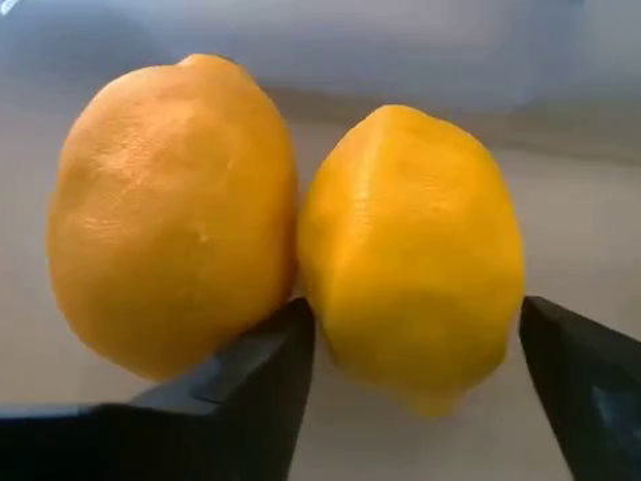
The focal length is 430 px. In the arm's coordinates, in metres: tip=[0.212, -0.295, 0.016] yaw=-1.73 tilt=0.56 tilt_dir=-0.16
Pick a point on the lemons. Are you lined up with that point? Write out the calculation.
Lemons: at (410, 254)
Going straight down, the gripper lands at: (426, 315)
Error right in the image ~ -0.006 m
Error up in the image ~ 0.010 m
Image right, in the arm's axes = (cos(yaw), sin(yaw)) = (cos(-1.73), sin(-1.73)) = (-0.159, -0.987)
Image up, in the arm's axes = (-sin(yaw), cos(yaw)) = (0.987, -0.159)
Move = error right * image right + error up * image up = -0.006 * (-0.159, -0.987) + 0.010 * (0.987, -0.159) = (0.011, 0.004) m
Goal = tip + move = (0.212, -0.295) + (0.011, 0.004) = (0.223, -0.291) m
Distance to move = sqrt(0.011**2 + 0.004**2) = 0.012 m
Lined up (within 0.02 m)? 0.012 < 0.02, so yes
